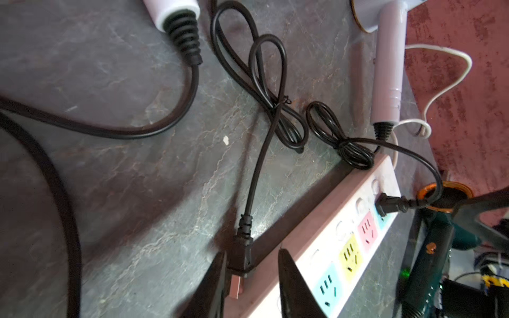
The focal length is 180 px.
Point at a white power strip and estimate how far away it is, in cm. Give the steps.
Position in the image: (333, 243)
Opposite edges: (296, 226), (355, 284)
Size in the image = sqrt((355 - 296)^2 + (284 - 226)^2) = 83 px
True size: about 8.6 cm
Depth = focal length * true size / size in the image = 180 * 8.6 / 83 = 18.7 cm
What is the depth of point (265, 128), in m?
0.177
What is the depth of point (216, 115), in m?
0.152
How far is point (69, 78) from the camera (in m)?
0.105
